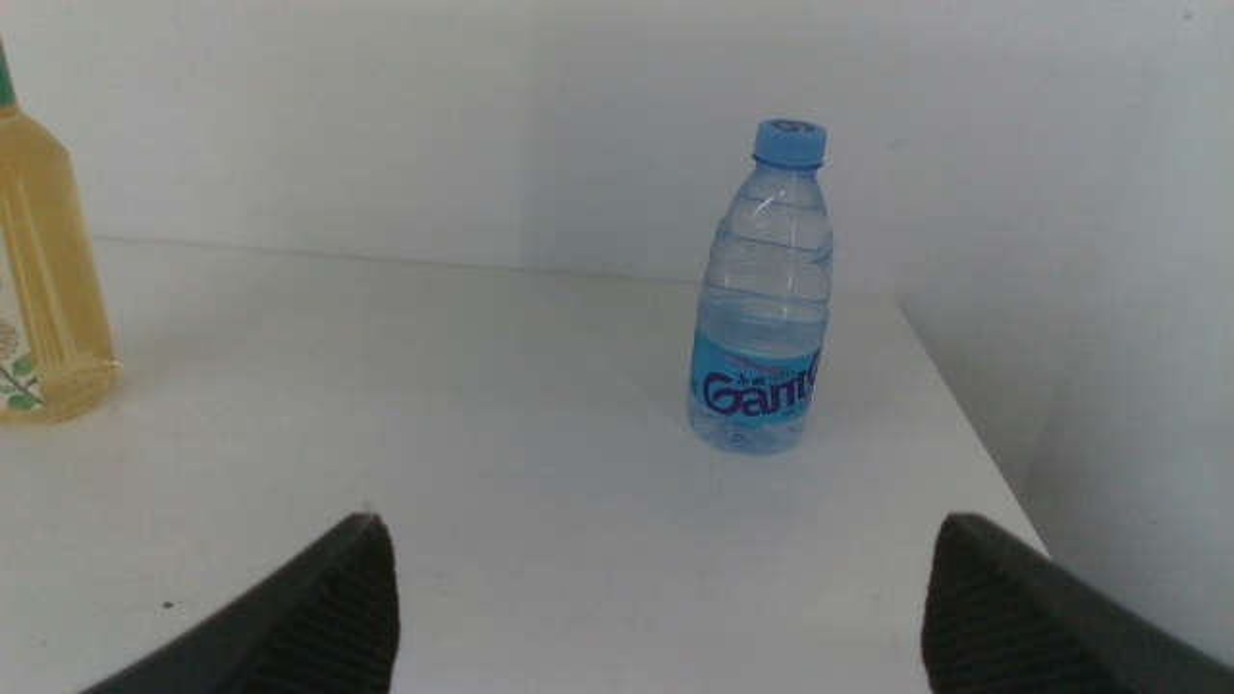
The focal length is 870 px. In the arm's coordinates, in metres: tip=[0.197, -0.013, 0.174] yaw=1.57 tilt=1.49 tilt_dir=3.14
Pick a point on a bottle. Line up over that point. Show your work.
Bottle: at (764, 295)
Going straight down, the gripper lands: below the picture
Error right in the picture ≈ 0.067 m
Error up in the picture ≈ 0.287 m
Picture right, in the arm's axes = (cos(yaw), sin(yaw)) = (cos(1.57), sin(1.57)) = (0.001, 1.000)
Picture up, in the arm's axes = (-sin(yaw), cos(yaw)) = (-1.000, 0.001)
Move = error right × picture right + error up × picture up = 0.067 × (0.001, 1.000) + 0.287 × (-1.000, 0.001) = (-0.287, 0.067) m
Goal = tip + move = (0.197, -0.013) + (-0.287, 0.067) = (-0.090, 0.054) m
Distance to move = √((-0.287)² + 0.067²) = 0.295 m
Lined up before moving (within 0.02 m)? 0.295 ≥ 0.02, so no
